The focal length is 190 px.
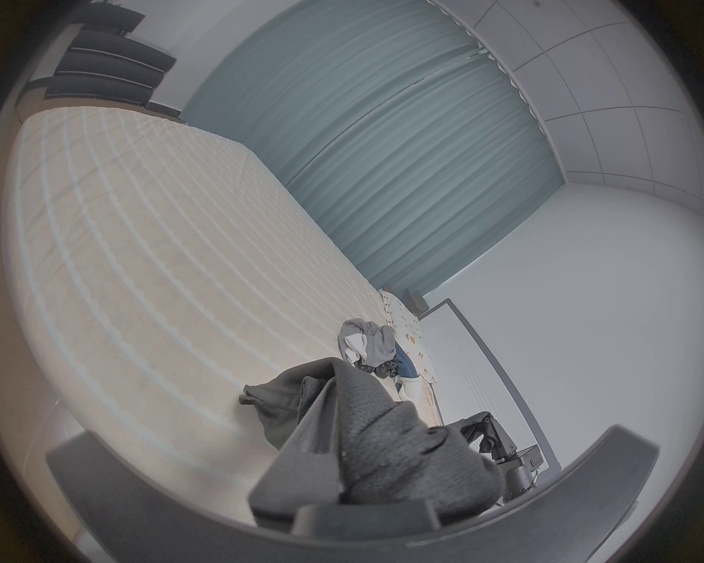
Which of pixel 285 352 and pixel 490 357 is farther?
pixel 490 357

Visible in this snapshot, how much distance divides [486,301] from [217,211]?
168.5 cm

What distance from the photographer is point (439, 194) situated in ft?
4.977

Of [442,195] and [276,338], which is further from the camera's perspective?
[442,195]

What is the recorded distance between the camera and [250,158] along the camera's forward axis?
3.390 ft

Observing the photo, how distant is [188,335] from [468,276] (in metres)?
1.954

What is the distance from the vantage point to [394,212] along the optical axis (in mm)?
1609

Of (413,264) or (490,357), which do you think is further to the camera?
(413,264)

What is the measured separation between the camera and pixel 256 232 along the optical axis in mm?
620

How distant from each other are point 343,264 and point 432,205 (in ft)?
3.320

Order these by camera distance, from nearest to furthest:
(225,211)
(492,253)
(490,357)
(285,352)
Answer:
(285,352), (225,211), (490,357), (492,253)

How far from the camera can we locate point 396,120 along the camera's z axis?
4.201 ft

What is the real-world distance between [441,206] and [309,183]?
3.915ft

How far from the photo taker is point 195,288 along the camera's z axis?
315 millimetres

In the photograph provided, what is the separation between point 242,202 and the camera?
0.654 meters

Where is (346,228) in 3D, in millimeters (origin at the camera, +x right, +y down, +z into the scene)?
(-44, -474, 1690)

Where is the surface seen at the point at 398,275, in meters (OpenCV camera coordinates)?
(0.461, -0.058, 1.859)

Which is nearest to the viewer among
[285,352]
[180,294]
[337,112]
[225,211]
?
[180,294]

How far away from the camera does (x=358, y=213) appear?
1.629 metres

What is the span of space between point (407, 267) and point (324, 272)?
113.6 cm

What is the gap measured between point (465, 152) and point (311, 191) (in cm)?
143.5

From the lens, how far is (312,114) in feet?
4.224

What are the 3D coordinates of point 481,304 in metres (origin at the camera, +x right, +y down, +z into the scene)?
(0.998, 0.181, 1.283)
